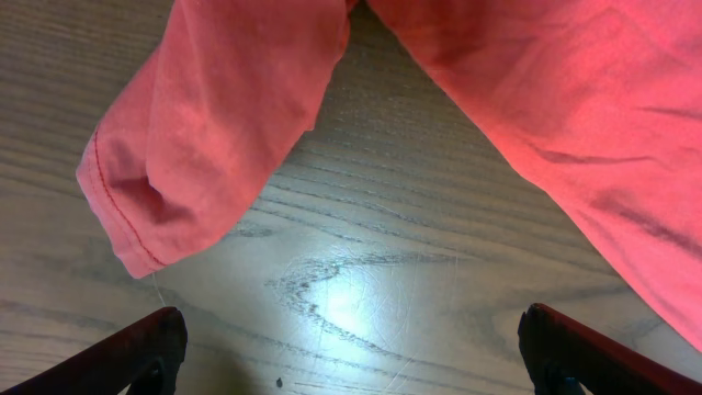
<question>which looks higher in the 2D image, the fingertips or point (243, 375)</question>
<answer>the fingertips</answer>
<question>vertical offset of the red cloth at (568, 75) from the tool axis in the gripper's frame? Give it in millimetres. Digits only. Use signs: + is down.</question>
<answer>-50</answer>
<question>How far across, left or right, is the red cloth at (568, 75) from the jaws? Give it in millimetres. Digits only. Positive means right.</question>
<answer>105</answer>
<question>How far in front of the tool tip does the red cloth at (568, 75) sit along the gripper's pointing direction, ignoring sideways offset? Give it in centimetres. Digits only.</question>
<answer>11.0</answer>
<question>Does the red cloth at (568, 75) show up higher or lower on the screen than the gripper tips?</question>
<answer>higher</answer>
